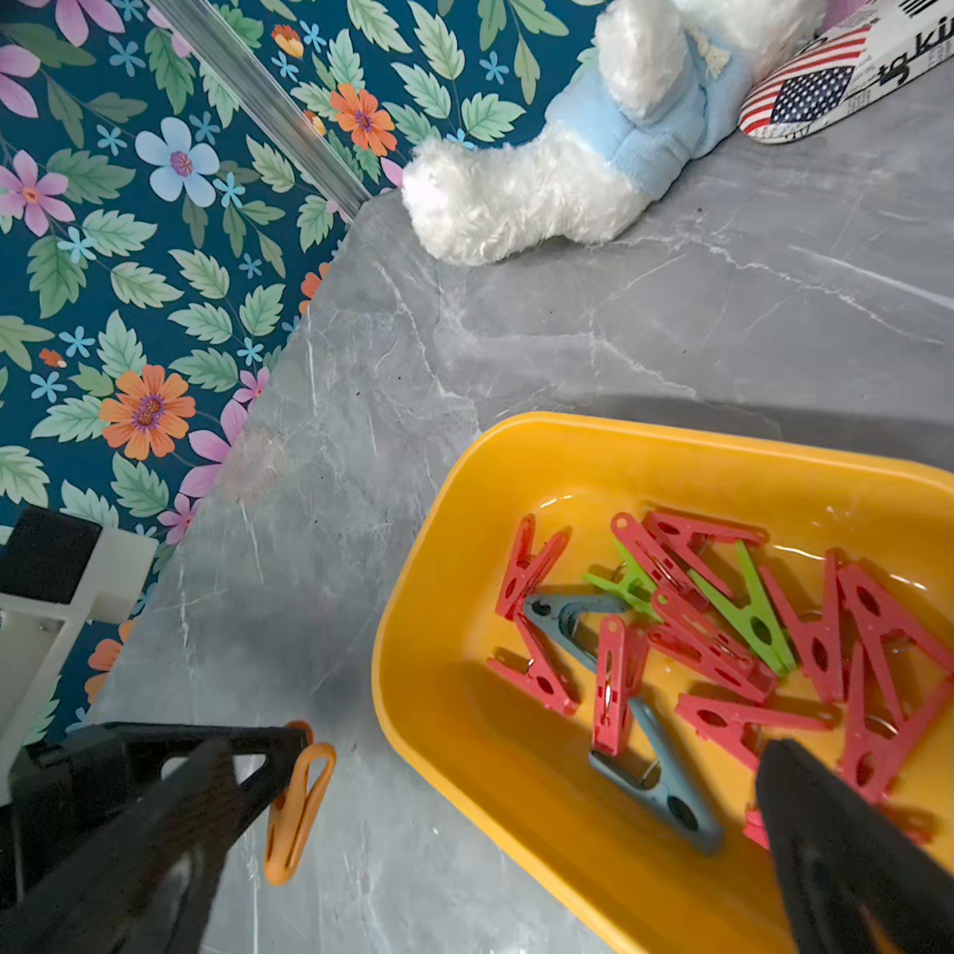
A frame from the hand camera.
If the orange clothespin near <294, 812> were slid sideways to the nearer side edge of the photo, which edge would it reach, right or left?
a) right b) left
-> b
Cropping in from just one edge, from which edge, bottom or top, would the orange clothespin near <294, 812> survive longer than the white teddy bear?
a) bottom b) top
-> b
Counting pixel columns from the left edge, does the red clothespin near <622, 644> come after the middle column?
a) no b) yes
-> b
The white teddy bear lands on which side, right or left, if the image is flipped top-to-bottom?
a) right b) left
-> a
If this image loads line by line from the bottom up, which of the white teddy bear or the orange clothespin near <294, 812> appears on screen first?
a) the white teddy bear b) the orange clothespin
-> b
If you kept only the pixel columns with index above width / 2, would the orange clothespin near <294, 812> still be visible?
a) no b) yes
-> a
